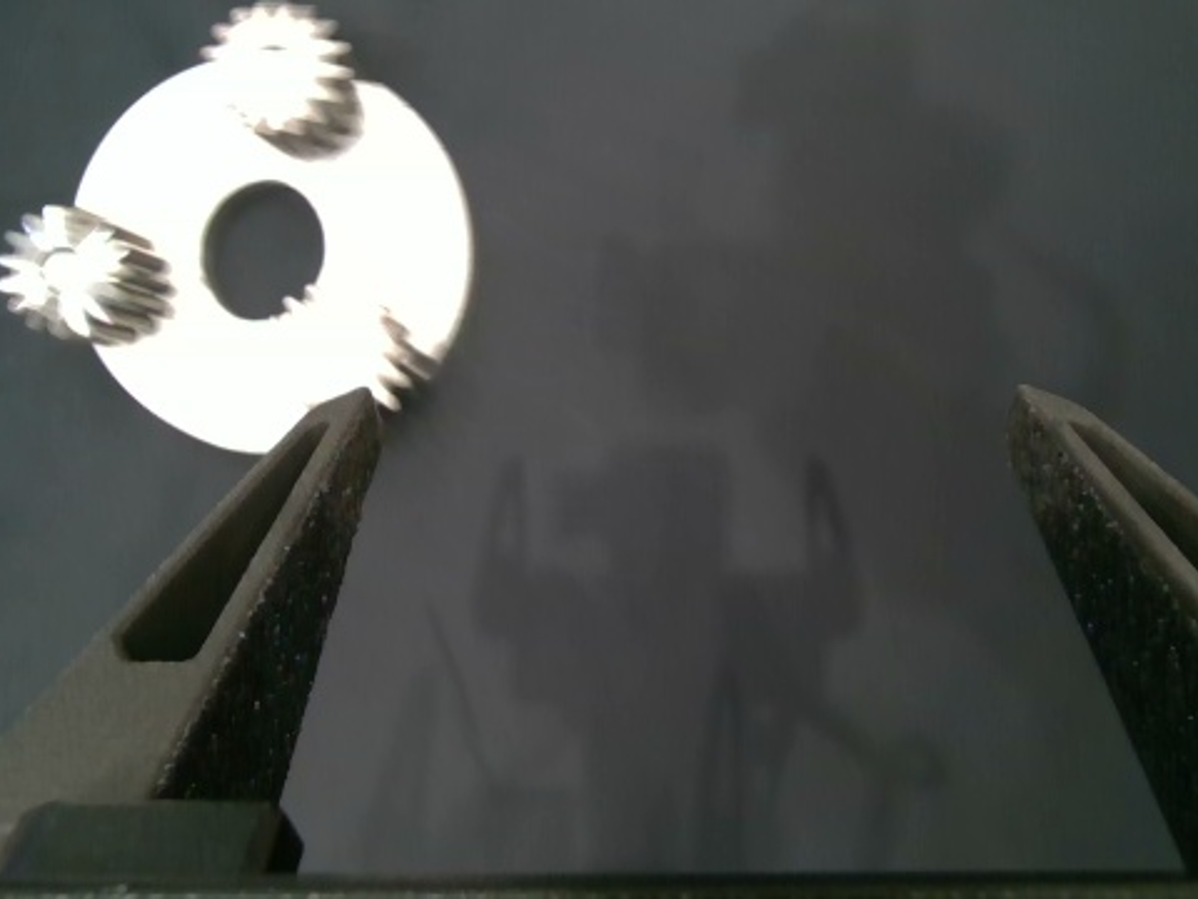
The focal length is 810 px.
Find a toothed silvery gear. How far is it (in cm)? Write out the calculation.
Pixel: (88, 288)
Endpoints: (64, 336), (106, 224)
Span in pixels = √((106 - 64)² + (336 - 224)²) = 120 px
True span ≈ 4.0 cm
Distance from the camera = focal length · true span / span in pixels = 810 · 4.0 / 120 = 27.0 cm
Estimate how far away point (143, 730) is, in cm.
6.9
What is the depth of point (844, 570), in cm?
28.0
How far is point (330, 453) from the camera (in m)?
0.107
